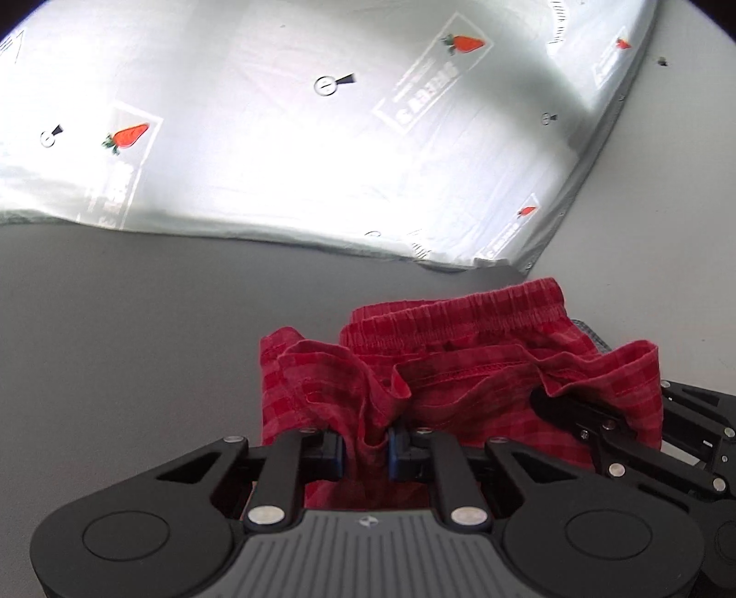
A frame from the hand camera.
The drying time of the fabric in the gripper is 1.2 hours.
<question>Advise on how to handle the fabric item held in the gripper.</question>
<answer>Grip it firmly by a thick part and lift it slowly so that it doesn't slip or snag.</answer>
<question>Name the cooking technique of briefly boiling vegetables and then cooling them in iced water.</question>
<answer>Blanching</answer>
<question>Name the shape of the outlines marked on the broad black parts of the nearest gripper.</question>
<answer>The outlines are oval.</answer>
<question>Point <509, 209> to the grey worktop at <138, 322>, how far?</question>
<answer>0.788 m</answer>
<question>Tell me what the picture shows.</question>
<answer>A black gripper holds a red checked garment over a grey surface, with another black gripper at the right and a pale sheet printed with carrots behind.</answer>
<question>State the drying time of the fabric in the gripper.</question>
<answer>Its drying time is 1.2 hours.</answer>
